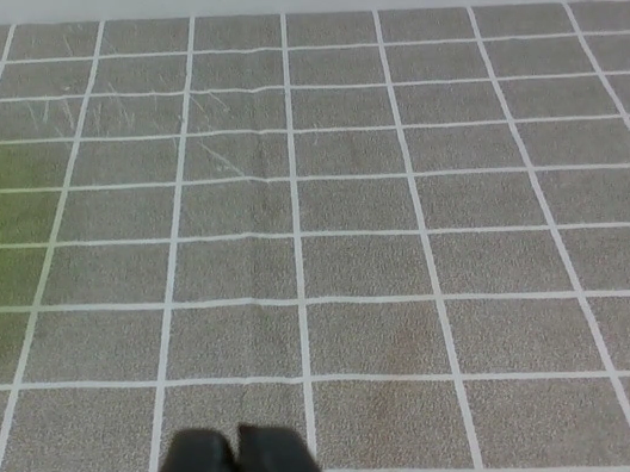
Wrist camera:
Say the depth of point [467, 91]. 50 cm.
Need depth of point [18, 39] from the camera. 56 cm.
Identify whichever of point [488, 390] and point [593, 105] lies farther from the camera. Point [593, 105].
How far does the camera sit from point [215, 5]? 58 cm.
How far is point [527, 134] from me, looking through this camera? 47 cm.
What depth does the camera see point [417, 230] at? 42 cm.
how far point [593, 105] from point [215, 5] 21 cm.
